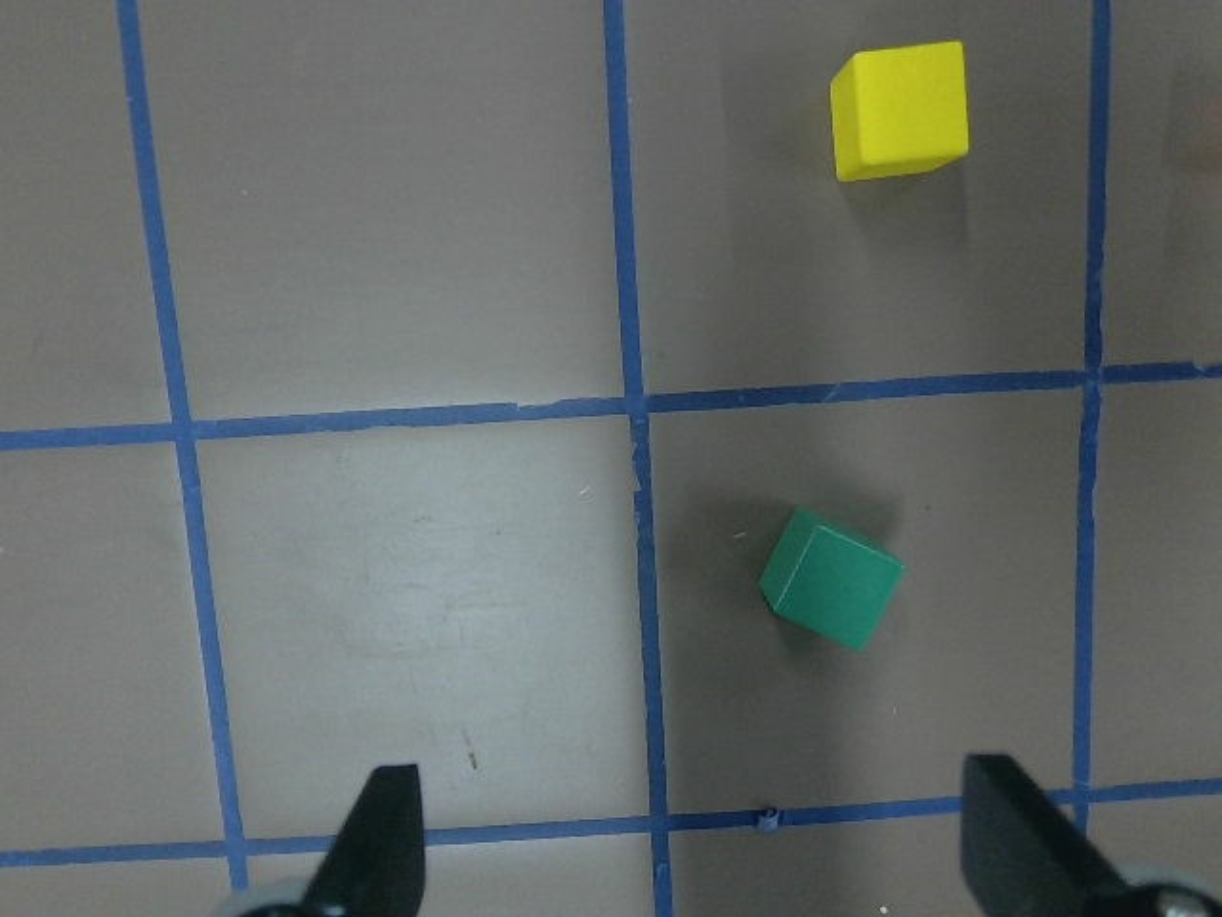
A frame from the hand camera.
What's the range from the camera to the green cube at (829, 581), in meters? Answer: Maybe 0.433 meters.
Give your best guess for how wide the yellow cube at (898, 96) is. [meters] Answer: Around 0.060 meters across.
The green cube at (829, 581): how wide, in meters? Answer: About 0.061 meters across.
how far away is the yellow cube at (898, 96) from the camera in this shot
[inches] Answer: Its depth is about 15.8 inches.
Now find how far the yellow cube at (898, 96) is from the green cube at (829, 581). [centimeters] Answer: Somewhere around 22.9 centimeters.
